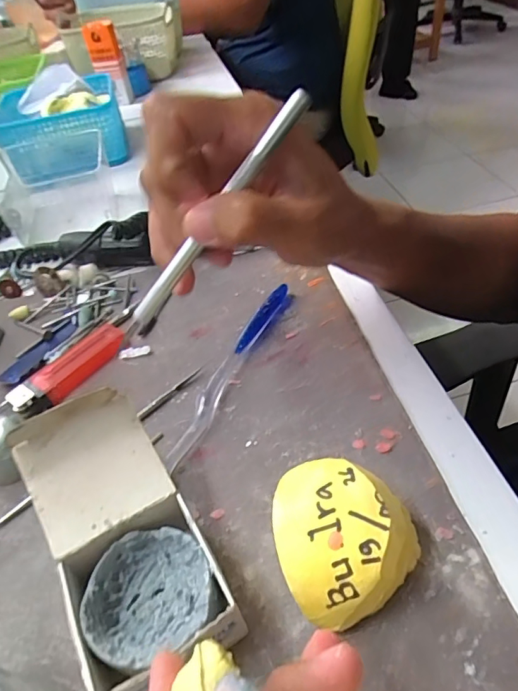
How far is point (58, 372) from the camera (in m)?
0.300
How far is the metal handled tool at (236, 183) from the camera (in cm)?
20.2
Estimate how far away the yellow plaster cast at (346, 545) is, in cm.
20.2
